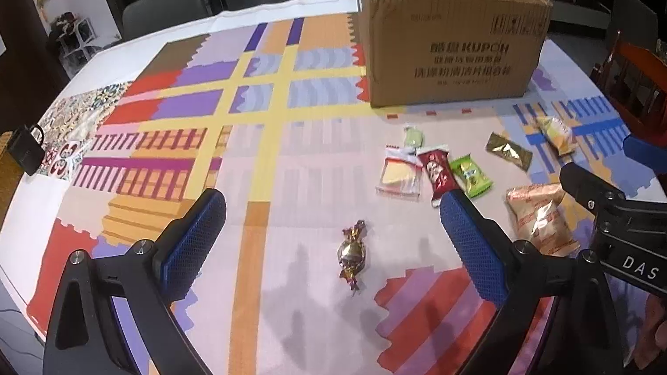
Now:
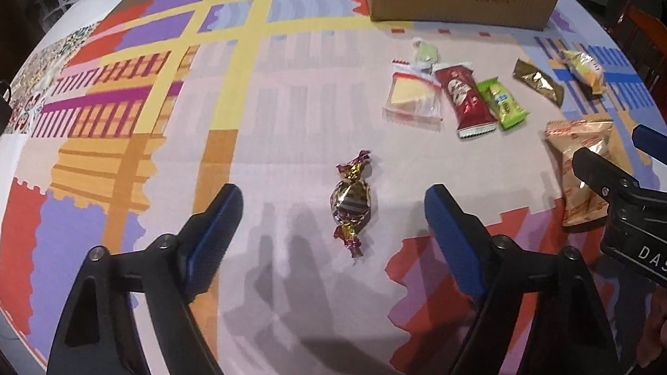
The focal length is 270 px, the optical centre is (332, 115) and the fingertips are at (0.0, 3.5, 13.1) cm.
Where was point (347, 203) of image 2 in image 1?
[348, 255]
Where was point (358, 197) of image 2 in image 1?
[355, 252]
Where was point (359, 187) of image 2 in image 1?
[356, 245]
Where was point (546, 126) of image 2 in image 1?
[507, 192]
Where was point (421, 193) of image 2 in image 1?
[403, 248]
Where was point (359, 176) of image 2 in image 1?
[357, 237]
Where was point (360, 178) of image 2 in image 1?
[357, 239]
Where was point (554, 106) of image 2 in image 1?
[521, 170]
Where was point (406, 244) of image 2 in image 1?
[389, 282]
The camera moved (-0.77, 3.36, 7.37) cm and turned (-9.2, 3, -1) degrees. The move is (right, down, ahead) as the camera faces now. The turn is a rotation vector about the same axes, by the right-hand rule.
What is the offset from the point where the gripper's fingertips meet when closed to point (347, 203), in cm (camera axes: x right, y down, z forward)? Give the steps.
In image 1: (348, 255)
Lens distortion: too large to triangulate
Depth by eye ≈ 13.8 cm
Right of the camera ≈ 0.8 cm
Down from the camera ≈ 4.7 cm
From the fingertips = (right, down, depth) - fingertips = (0.8, 4.7, 13.8) - (0.0, 3.5, 13.1) = (0.8, 1.2, 0.7) cm
Would the fingertips close on that exact spot? maybe
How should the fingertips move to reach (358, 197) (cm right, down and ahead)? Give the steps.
In image 1: (355, 252)
Lens distortion: too large to triangulate
Depth by eye ≈ 14.1 cm
Right of the camera ≈ 1.4 cm
Down from the camera ≈ 4.5 cm
From the fingertips = (right, down, depth) - fingertips = (1.4, 4.5, 14.1) - (0.0, 3.5, 13.1) = (1.4, 1.0, 1.0) cm
Would the fingertips close on that exact spot? maybe
